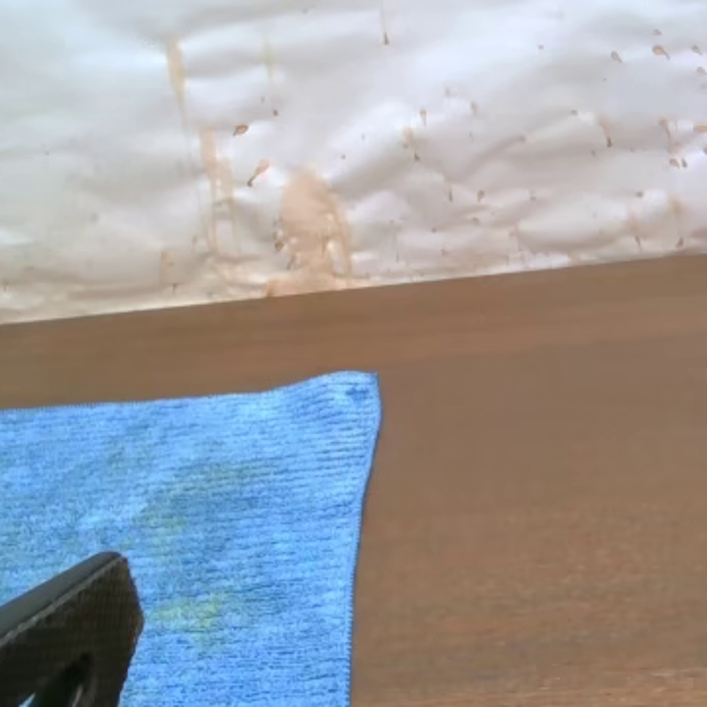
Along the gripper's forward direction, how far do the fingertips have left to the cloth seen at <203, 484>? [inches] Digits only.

8.9

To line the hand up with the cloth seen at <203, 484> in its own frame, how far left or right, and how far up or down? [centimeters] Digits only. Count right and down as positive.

-15.0, 16.4

